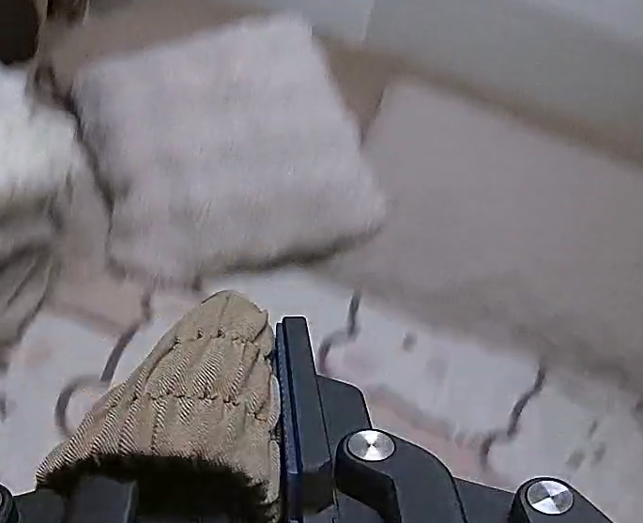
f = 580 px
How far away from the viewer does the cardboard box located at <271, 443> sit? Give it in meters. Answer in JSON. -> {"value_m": null}
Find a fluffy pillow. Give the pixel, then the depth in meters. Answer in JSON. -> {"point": [230, 142], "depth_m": 0.708}
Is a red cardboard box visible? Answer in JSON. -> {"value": false}
